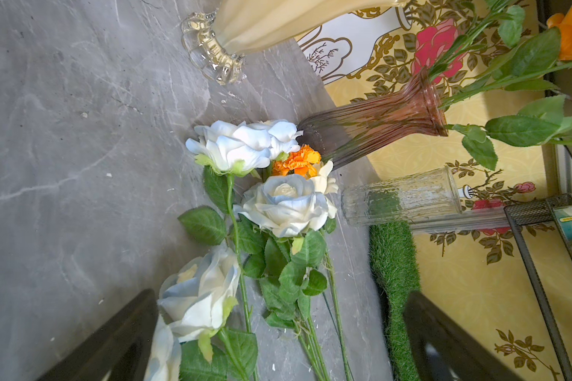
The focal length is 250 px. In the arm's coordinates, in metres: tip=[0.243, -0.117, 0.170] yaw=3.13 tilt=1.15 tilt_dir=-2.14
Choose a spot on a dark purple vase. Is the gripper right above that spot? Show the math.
Dark purple vase: at (371, 127)
Spot straight below the gripper: (114, 292)
Offset right in the image ~ 0.266 m
Offset up in the image ~ 0.208 m
Image right, in the arm's axes = (cos(yaw), sin(yaw)) = (cos(3.13), sin(3.13)) = (-1.000, 0.012)
Image up, in the arm's axes = (-sin(yaw), cos(yaw)) = (-0.012, -1.000)
Move = offset right * image right + offset up * image up = 0.266 * (-1.000, 0.012) + 0.208 * (-0.012, -1.000) = (-0.268, -0.205) m
Goal = tip + move = (0.243, -0.117) + (-0.268, -0.205) = (-0.025, -0.322) m
Length of the move = sqrt((-0.268)**2 + (-0.205)**2) = 0.337 m
Lined up (within 0.02 m)? 0.337 >= 0.02, so no
